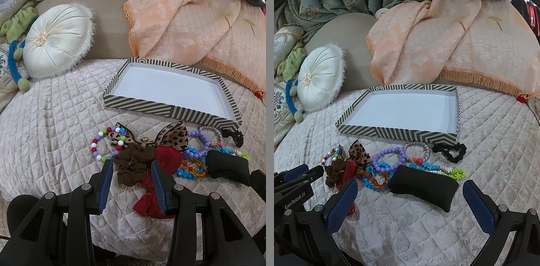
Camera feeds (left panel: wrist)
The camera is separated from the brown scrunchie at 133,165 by 179 mm.
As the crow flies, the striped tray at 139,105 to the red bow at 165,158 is 127 mm.
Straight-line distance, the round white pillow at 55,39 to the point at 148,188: 566 mm.
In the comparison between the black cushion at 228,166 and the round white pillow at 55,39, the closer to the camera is the black cushion.
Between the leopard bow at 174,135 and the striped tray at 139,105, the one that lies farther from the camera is the striped tray.
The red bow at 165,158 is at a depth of 175 mm.
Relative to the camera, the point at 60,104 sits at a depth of 306 mm.
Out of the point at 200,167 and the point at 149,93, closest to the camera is the point at 200,167.
